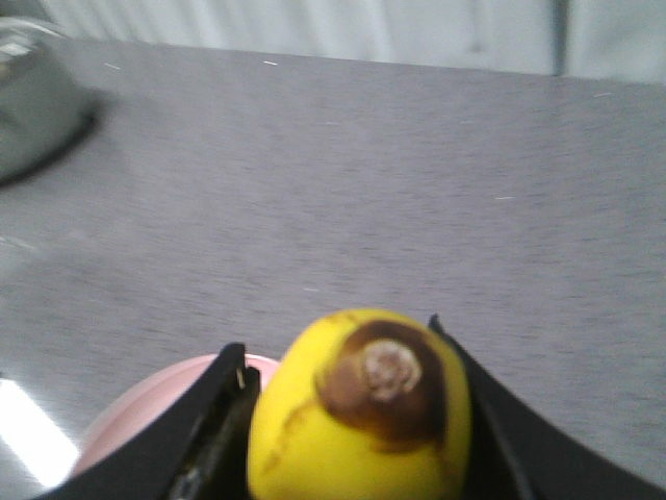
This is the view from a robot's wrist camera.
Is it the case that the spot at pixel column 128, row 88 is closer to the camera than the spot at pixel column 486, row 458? No
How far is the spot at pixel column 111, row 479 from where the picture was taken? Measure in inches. Estimated at 2.6 inches.
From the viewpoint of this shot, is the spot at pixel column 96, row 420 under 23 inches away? Yes
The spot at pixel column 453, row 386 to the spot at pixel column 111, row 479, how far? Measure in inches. That's roughly 2.1 inches.
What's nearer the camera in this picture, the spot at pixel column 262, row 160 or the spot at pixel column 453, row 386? Going with the spot at pixel column 453, row 386.
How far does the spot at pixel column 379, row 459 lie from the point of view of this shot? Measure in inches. Close to 3.0 inches.
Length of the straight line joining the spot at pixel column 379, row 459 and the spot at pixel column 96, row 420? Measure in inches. Looks like 15.7 inches.
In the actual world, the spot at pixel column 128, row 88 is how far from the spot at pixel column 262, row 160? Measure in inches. Just about 15.1 inches.
